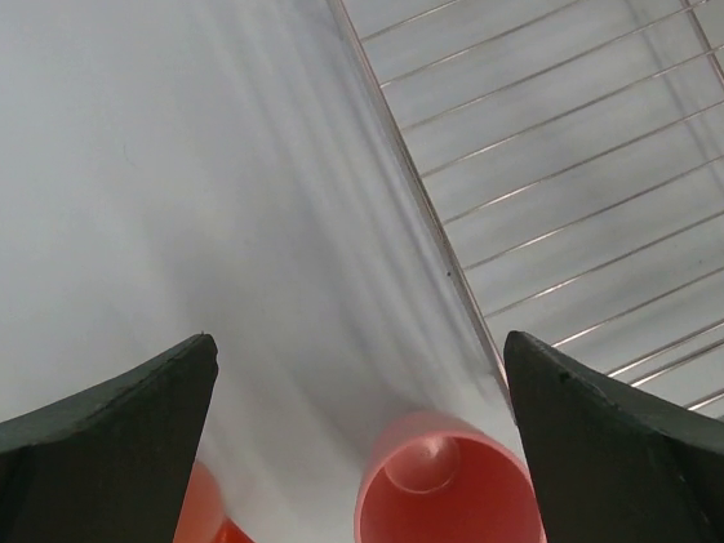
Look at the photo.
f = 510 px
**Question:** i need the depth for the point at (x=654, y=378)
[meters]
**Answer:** 0.31 metres

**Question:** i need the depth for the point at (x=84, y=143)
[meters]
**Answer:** 0.32 metres

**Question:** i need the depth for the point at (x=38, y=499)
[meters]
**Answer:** 0.07 metres

